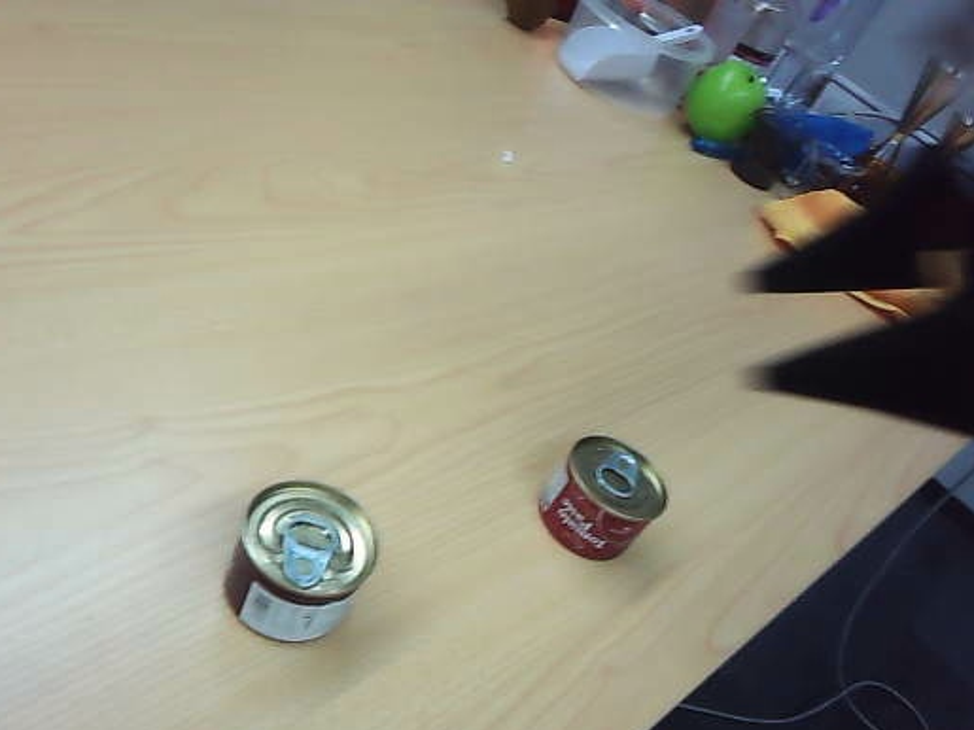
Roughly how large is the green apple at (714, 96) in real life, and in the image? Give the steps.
Physical size ≈ 7.4 cm
Endpoints: (693, 85), (754, 116)
Size in the image = √((754 - 693)² + (116 - 85)²) = 68 px
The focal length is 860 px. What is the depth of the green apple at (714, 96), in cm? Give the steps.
Depth = focal length × physical size / size in the image = 860 × 7.4 / 68 = 93.6 cm
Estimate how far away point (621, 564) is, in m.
0.449
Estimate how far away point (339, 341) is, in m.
0.490
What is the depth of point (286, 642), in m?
0.346
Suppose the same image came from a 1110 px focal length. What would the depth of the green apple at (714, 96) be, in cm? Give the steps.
Depth = focal length × physical size / size in the image = 1110 × 7.4 / 68 = 120.8 cm
